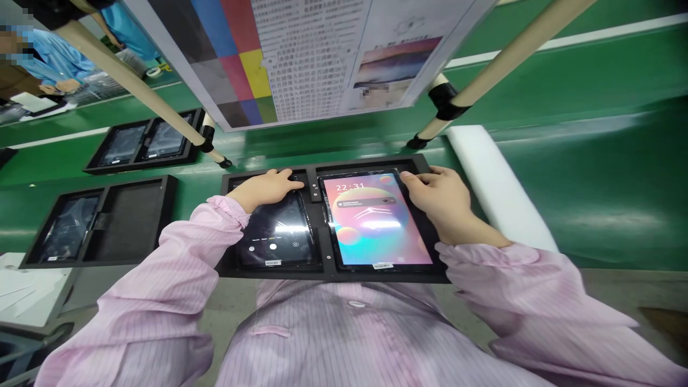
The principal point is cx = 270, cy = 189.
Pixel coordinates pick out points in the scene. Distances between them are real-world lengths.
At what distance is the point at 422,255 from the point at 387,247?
5.2cm

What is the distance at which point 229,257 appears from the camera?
35.5cm

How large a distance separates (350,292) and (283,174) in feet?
0.926

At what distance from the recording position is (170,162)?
549mm

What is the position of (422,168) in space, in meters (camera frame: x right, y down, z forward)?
(0.297, -0.054, 0.327)

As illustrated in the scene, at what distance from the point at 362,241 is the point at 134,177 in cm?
70.6

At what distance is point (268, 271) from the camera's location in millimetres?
312

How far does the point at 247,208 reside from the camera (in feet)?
0.873

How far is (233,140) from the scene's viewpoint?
544mm

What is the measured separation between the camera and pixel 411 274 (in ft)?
0.925

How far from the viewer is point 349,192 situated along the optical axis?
1.141 feet

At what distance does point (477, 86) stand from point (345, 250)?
14.86 inches

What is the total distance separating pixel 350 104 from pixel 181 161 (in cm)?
49.4

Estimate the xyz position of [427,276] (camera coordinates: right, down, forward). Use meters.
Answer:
(0.260, 0.194, 0.279)

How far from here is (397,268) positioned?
284mm

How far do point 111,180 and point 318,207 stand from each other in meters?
0.693

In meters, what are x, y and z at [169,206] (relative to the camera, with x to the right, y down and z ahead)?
(-0.278, 0.063, 0.461)

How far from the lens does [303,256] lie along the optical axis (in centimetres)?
31.7
